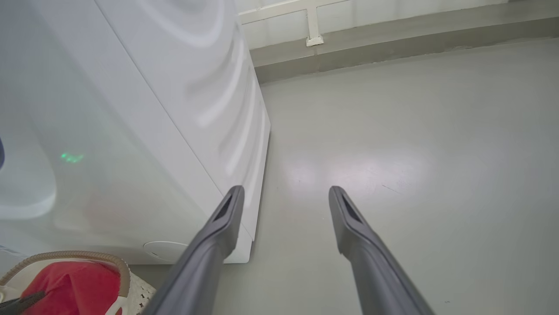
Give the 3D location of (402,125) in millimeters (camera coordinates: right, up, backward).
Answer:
(334, 86, -572)

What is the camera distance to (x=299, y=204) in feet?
1.566

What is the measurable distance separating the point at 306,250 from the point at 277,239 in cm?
6.2

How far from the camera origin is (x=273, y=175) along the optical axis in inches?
21.78

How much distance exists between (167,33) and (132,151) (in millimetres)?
132

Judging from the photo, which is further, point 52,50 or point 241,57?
point 241,57

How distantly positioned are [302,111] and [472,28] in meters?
0.674

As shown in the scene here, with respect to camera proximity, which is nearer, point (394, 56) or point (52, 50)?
point (52, 50)

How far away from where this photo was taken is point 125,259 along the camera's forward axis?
0.389m

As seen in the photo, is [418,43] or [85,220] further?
[418,43]

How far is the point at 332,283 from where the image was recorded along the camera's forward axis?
1.161ft

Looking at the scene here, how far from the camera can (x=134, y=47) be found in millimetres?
177

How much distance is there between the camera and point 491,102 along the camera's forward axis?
0.555 m

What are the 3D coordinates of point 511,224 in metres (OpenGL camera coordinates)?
(0.400, -0.114, -0.348)

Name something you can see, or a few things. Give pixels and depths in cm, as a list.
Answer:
- clothes (70,284): 29.6 cm
- washing machine (130,131): 17.0 cm
- basket (79,254): 33.5 cm

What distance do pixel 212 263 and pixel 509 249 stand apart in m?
0.483

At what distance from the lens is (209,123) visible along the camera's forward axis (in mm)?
291

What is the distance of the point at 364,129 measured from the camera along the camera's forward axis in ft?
1.959
